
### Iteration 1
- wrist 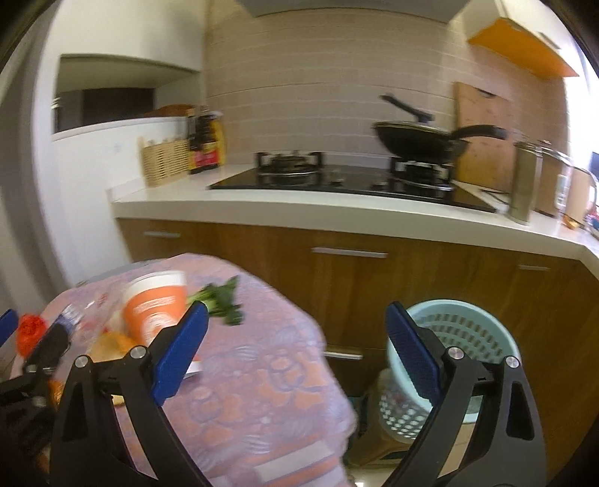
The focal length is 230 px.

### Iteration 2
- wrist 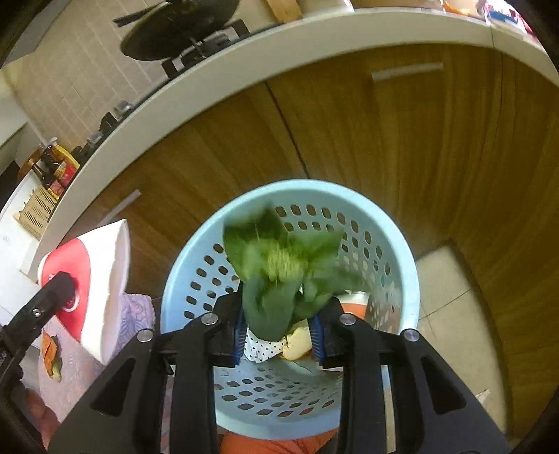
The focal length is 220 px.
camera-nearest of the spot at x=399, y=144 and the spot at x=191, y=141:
the spot at x=191, y=141
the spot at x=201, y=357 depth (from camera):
57 millimeters

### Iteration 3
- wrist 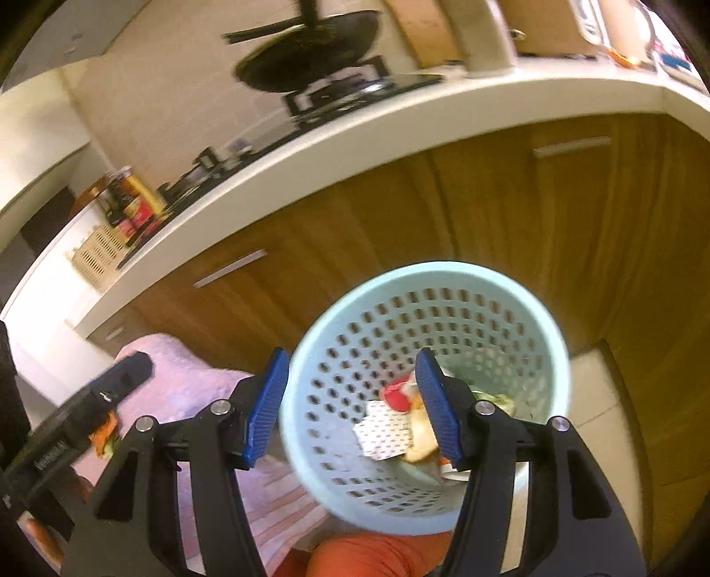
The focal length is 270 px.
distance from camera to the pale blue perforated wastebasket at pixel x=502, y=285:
240 millimeters
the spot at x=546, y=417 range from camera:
148 millimeters
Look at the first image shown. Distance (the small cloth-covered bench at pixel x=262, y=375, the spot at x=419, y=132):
585 millimeters
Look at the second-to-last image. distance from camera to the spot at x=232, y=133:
251 millimeters
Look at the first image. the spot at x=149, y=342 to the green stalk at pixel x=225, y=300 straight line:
126 millimeters
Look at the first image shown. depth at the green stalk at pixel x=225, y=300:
294 millimeters
